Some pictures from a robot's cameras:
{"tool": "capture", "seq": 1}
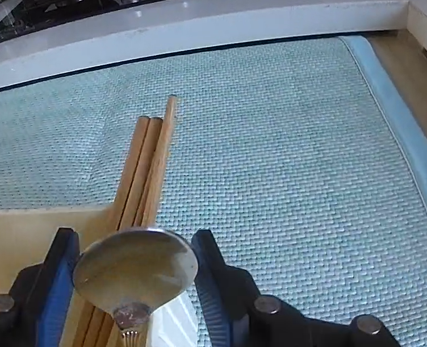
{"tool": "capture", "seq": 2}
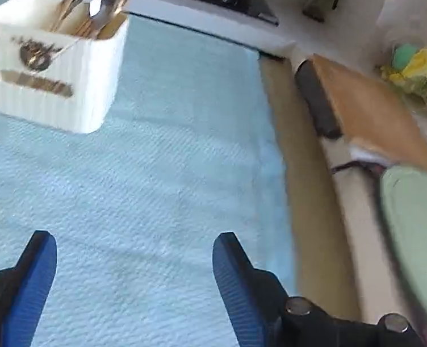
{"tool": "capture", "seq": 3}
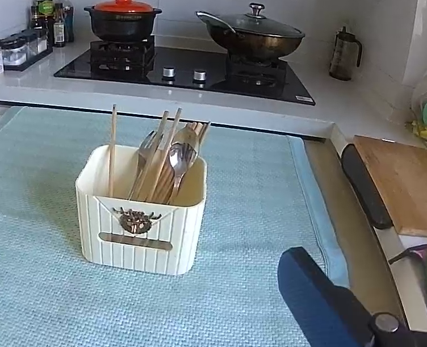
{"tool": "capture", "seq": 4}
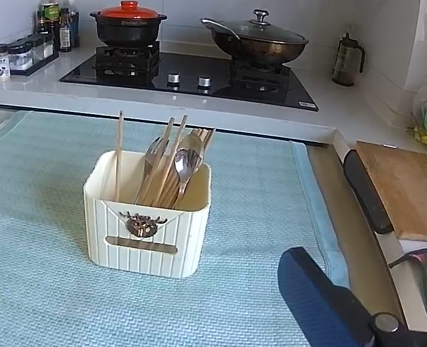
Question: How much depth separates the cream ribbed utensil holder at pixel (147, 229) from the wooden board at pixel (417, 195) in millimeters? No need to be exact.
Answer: 168

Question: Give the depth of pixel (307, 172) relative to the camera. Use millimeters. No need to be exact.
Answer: 767

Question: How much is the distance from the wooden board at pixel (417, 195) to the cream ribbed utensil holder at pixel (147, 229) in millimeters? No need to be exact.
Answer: 509

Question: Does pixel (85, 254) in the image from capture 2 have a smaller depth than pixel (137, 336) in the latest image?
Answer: Yes

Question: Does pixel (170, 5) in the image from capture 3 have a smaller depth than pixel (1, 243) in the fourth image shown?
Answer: No

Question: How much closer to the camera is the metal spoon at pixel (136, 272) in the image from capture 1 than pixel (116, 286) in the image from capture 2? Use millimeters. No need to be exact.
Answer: 170

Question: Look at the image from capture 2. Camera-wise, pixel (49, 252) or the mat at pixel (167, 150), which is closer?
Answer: pixel (49, 252)

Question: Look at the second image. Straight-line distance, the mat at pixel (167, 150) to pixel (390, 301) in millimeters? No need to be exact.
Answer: 307

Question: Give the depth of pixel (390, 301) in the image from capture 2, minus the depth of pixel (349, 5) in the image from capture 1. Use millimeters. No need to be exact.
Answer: -145

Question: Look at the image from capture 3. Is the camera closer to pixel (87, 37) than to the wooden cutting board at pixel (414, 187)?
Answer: No

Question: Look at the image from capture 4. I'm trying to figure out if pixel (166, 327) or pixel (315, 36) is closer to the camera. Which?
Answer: pixel (166, 327)

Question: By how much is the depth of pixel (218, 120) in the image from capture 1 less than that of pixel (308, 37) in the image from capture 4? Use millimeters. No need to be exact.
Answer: 889

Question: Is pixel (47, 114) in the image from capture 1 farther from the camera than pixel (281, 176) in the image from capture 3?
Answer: No

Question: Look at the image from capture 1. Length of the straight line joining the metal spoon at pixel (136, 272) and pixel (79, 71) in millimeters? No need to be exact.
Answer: 474

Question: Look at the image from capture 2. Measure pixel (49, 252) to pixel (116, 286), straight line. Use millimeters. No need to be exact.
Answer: 184

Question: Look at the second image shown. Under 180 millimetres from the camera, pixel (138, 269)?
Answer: No

